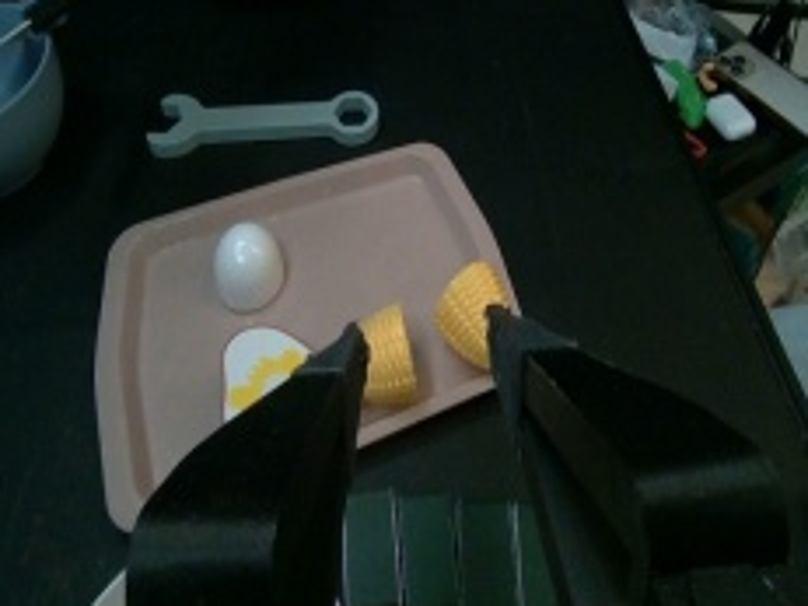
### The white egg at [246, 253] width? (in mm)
38

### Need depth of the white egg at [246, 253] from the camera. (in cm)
30.5

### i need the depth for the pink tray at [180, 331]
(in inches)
12.0

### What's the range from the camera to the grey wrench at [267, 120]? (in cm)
38.8

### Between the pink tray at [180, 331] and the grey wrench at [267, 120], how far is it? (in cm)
13.6

